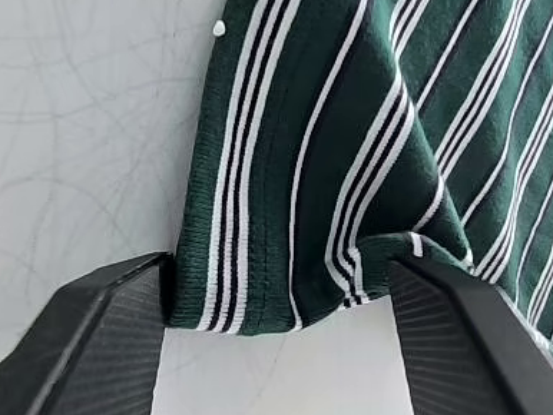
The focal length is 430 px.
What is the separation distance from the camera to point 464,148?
0.426ft

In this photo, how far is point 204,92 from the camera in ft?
0.32

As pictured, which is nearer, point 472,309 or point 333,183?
point 472,309

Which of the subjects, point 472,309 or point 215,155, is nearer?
point 472,309

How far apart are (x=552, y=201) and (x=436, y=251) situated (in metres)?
0.09

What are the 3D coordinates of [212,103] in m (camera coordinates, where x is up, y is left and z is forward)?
(0.023, 0.014, 0.098)

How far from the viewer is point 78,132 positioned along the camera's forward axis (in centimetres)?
8.7

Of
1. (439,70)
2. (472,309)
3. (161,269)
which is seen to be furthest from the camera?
(439,70)

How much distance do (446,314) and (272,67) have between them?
0.211 feet

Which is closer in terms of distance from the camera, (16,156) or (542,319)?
(16,156)

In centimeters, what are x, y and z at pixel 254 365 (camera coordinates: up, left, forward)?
(-3.9, 0.5, 10.4)

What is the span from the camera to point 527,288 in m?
0.15

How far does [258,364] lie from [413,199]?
0.06 m

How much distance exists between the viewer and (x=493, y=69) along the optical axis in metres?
0.13

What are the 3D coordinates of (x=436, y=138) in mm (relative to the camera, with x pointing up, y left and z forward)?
(20, -46, 126)

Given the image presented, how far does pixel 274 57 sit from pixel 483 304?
68mm

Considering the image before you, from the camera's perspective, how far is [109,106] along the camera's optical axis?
0.294 ft

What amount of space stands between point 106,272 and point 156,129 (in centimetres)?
3.2

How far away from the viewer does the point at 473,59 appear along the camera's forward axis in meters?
0.13

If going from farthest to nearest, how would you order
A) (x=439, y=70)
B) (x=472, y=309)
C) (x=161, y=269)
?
(x=439, y=70) > (x=161, y=269) > (x=472, y=309)

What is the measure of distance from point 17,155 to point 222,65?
0.04 m

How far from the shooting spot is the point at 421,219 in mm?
106

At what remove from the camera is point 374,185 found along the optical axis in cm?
10.5
